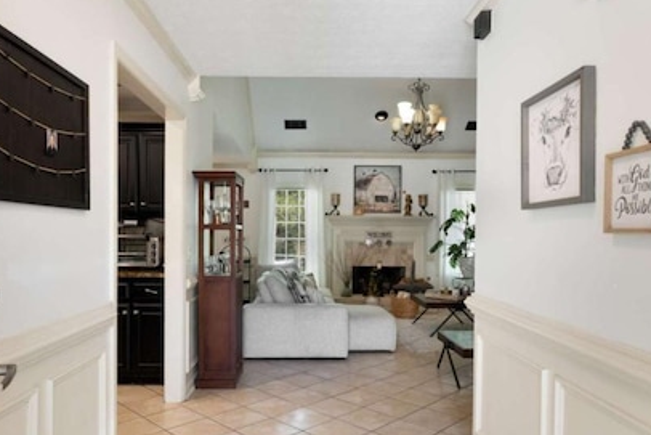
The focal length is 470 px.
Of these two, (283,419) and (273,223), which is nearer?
(283,419)

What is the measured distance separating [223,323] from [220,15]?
2304mm

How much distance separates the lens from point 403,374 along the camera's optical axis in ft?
13.8

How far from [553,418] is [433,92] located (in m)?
6.03

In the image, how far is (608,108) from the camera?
1.56 metres

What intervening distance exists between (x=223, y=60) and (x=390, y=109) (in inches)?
188

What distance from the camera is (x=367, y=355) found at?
4890 millimetres

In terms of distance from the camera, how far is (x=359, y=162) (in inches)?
335

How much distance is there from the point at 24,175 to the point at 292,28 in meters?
1.76

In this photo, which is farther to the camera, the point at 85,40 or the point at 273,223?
the point at 273,223

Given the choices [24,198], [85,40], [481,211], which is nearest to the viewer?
[24,198]

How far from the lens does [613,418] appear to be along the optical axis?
1.44 m

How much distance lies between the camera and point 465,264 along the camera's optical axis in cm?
709

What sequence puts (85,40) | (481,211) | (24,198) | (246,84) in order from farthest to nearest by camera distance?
(246,84) → (481,211) → (85,40) → (24,198)

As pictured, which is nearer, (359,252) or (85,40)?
(85,40)

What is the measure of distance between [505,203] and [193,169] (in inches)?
95.1

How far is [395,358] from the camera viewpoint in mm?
4774

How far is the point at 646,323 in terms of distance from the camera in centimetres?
132

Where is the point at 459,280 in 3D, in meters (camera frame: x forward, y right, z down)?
(7.80, 2.22, 1.06)

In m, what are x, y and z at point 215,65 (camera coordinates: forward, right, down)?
(3.40, -0.78, -1.07)

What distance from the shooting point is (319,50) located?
10.0 ft

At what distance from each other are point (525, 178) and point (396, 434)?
5.92 ft

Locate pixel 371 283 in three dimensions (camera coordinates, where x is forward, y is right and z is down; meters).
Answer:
(8.32, 0.81, 1.19)
